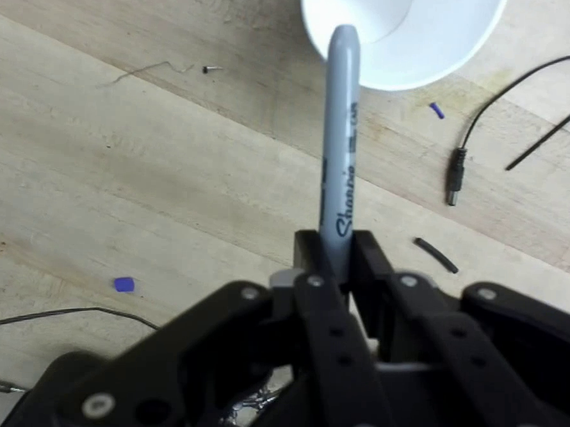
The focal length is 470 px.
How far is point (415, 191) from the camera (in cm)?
36.5
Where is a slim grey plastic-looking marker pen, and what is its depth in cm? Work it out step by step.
Pixel: (341, 142)
Endpoints: (323, 153), (355, 154)
Span in pixels = sqrt((355 - 323)^2 + (154 - 153)^2) = 32 px
Physical span ≈ 1.1 cm
Distance from the camera = focal length * physical span / span in pixels = 470 * 1.1 / 32 = 16.2 cm
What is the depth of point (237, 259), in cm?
39.4
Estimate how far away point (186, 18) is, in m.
0.31
